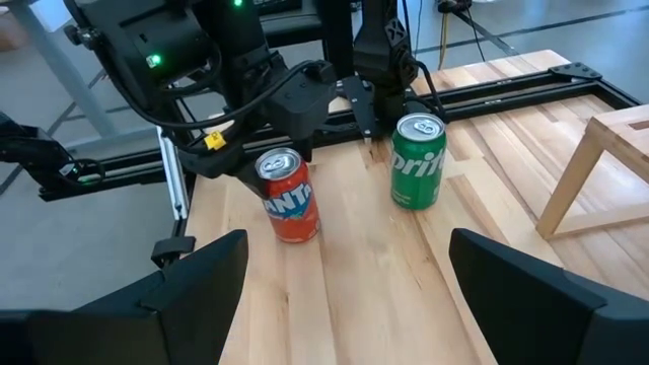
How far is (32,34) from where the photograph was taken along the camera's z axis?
6.131 feet

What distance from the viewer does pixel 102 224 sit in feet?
5.791

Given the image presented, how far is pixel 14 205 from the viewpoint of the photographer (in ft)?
6.578

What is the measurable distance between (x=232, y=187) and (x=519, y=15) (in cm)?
338.0

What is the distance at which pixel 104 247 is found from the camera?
1.643m

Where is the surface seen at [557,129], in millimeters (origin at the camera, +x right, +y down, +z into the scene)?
(386, -91, 533)

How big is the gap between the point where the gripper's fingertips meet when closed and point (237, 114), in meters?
0.204

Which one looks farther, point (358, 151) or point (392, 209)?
point (358, 151)

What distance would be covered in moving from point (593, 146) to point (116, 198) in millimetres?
2170

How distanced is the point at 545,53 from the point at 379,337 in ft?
2.336

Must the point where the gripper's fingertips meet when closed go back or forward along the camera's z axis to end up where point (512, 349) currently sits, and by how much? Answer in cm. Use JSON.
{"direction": "back", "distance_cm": 3.2}

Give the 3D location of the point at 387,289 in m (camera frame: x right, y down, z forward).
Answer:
(0.077, 0.122, 0.383)

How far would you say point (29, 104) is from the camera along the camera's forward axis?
2.875m

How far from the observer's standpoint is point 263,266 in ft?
1.410

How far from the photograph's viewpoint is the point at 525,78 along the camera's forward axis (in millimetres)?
614

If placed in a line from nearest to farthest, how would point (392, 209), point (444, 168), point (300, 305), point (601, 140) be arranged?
1. point (601, 140)
2. point (300, 305)
3. point (392, 209)
4. point (444, 168)

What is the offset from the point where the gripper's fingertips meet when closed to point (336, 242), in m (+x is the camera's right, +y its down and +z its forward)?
(0.009, 0.059, 0.330)

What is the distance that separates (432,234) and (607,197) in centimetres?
23.8

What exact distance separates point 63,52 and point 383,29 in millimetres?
2365

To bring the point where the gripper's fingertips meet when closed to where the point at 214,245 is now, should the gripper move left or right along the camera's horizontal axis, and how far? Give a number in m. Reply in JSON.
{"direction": "left", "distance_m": 0.040}

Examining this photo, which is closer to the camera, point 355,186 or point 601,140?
point 601,140

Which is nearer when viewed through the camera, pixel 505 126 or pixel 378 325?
pixel 378 325

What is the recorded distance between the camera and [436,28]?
112.53 inches

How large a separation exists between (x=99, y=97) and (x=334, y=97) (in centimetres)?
328.7

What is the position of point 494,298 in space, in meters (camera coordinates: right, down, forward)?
(0.044, 0.029, 0.084)

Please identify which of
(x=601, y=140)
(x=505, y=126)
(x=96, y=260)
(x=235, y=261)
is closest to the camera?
(x=235, y=261)

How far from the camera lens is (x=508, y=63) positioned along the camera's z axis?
698mm
